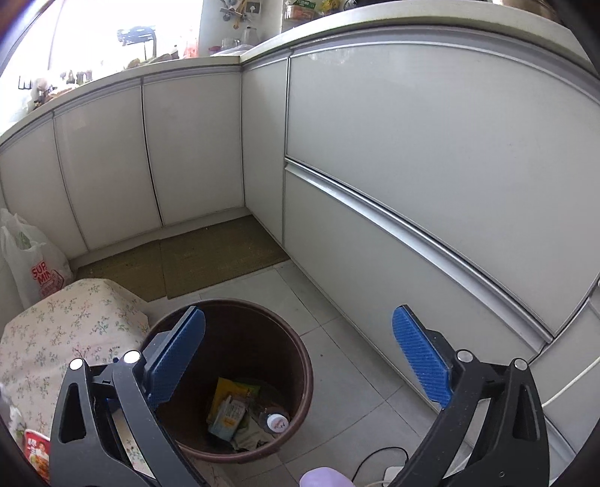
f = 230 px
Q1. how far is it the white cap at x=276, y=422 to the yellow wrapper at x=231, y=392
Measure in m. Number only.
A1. 0.209

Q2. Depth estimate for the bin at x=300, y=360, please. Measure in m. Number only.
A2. 0.289

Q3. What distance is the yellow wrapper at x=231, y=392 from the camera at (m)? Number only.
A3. 0.439

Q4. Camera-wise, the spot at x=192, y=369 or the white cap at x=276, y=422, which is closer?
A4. white cap at x=276, y=422

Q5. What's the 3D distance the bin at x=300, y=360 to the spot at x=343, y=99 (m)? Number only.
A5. 0.457

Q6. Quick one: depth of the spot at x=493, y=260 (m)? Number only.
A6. 0.228

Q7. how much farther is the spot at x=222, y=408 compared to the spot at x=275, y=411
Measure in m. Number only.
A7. 0.083

